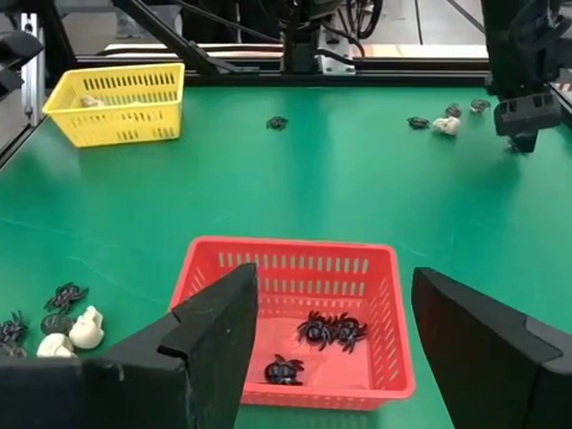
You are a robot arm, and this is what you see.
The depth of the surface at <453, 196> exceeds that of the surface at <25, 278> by 7.1 cm.
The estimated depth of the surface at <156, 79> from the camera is 53.9 cm.
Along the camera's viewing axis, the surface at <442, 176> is 44.1 cm out.
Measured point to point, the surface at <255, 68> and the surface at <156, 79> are 15.6 cm apart.
